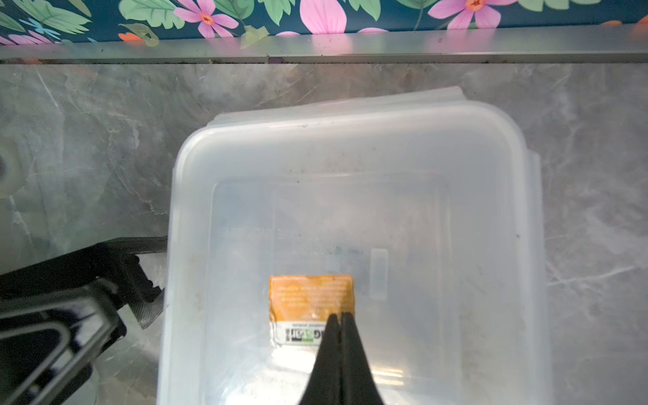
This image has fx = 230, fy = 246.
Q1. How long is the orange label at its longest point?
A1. 3.5 centimeters

